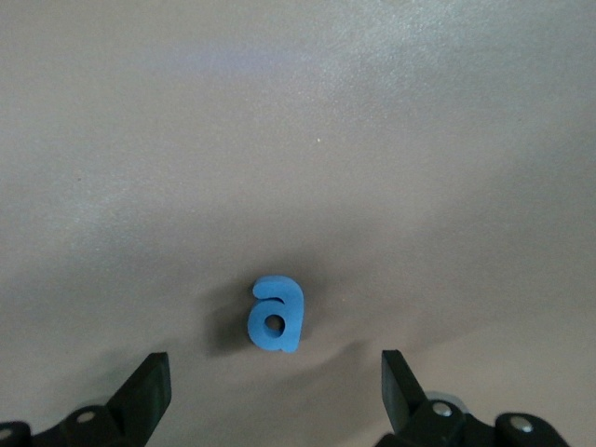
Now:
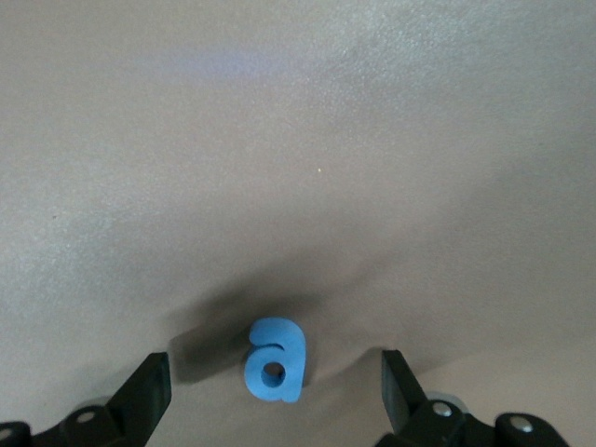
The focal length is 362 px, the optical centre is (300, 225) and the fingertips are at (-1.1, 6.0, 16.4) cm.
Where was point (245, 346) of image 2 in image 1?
[249, 300]
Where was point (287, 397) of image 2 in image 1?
[286, 347]
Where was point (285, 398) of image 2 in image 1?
[284, 348]
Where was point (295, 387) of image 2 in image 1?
[294, 339]
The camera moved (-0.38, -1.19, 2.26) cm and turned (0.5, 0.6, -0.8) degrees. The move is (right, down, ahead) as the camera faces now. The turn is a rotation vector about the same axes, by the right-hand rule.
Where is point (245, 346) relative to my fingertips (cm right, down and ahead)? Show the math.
Match in image 1: (249, 300)
Lens distortion: small
Without the rotation = (249, 300) rotated by (-0.5, -0.6, 0.8) degrees = (244, 303)
Shift in y = 303 - 346 = -43 px
Pixels from centre = 303 - 225 = 78 px
Depth = (focal length * move down - pixels from centre * move ahead) / shift = (362 * (-1.19) - 78 * 2.26) / (-43) = (-430.78 - 176.28) / (-43) = -607.06 / (-43) = 14.1 cm
Right of the camera = (x - centre x) * depth / focal length = (245 - 300) * 14.1 / 362 = -2.1 cm
Down from the camera = (y - centre y) * depth / focal length = (346 - 225) * 14.1 / 362 = 4.7 cm
Offset = (right, down, depth) - fingertips = (-2.1, 4.7, 14.1) - (-1.1, 6.0, 16.4) = (-1.0, -1.3, -2.3) cm
Between the fingers? maybe
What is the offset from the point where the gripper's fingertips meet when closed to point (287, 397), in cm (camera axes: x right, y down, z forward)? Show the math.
Match in image 1: (286, 347)
Lens distortion: small
Without the rotation = (286, 347) rotated by (-0.5, -0.6, 0.8) degrees = (280, 350)
Shift in y = 350 - 397 = -47 px
Pixels from centre = 350 - 225 = 125 px
Depth = (focal length * move down - pixels from centre * move ahead) / shift = (362 * (-1.19) - 125 * 2.26) / (-47) = (-430.78 - 282.5) / (-47) = -713.28 / (-47) = 15.2 cm
Right of the camera = (x - centre x) * depth / focal length = (287 - 300) * 15.2 / 362 = -0.5 cm
Down from the camera = (y - centre y) * depth / focal length = (397 - 225) * 15.2 / 362 = 7.2 cm
Offset = (right, down, depth) - fingertips = (-0.5, 7.2, 15.2) - (-1.1, 6.0, 16.4) = (0.6, 1.2, -1.2) cm
Between the fingers? maybe
